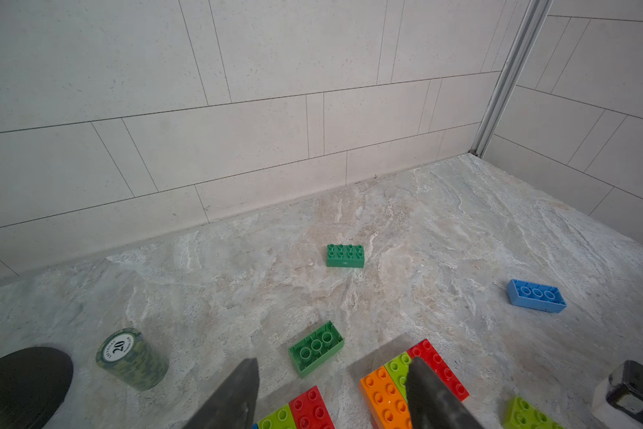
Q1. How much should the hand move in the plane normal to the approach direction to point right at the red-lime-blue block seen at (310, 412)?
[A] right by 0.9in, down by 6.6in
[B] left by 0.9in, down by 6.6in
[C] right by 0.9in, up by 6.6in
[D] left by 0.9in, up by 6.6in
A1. B

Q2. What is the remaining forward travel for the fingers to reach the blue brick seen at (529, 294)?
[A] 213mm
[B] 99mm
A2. A

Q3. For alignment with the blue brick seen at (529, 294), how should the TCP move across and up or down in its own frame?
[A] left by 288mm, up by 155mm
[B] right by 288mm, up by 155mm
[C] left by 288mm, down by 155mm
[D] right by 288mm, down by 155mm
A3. D

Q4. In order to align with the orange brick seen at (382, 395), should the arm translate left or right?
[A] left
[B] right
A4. B

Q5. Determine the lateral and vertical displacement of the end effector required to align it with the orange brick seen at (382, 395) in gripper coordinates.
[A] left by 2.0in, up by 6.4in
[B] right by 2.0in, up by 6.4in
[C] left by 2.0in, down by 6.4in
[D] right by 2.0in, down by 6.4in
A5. D

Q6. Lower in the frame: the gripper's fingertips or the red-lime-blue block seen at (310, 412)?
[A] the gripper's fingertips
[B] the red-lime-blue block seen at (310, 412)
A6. B

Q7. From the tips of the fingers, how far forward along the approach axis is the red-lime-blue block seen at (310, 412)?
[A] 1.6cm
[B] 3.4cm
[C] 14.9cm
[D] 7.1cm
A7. D

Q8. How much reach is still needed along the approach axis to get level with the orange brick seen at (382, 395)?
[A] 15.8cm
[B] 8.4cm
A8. B

